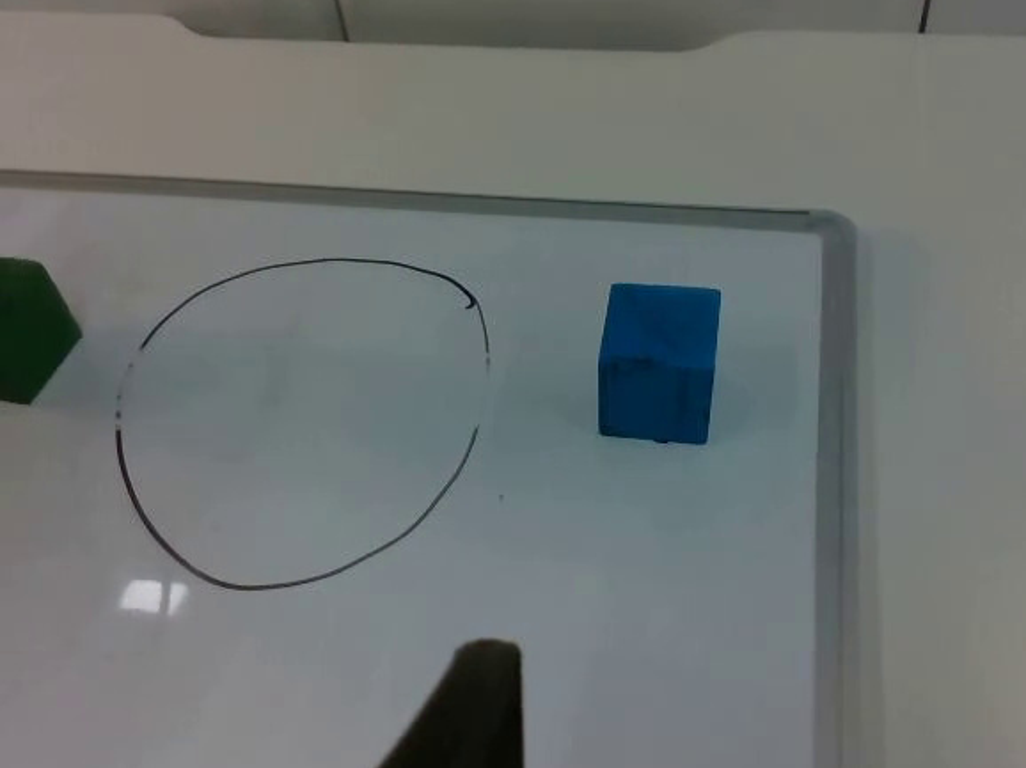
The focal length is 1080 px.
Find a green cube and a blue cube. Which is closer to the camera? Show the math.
Green cube: at (34, 332), depth: about 52.1 cm
Blue cube: at (657, 360), depth: about 44.2 cm
Comparison: 44.2 < 52.1
Answer: blue cube
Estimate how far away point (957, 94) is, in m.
0.648
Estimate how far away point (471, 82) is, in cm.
69.4
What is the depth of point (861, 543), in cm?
44.1
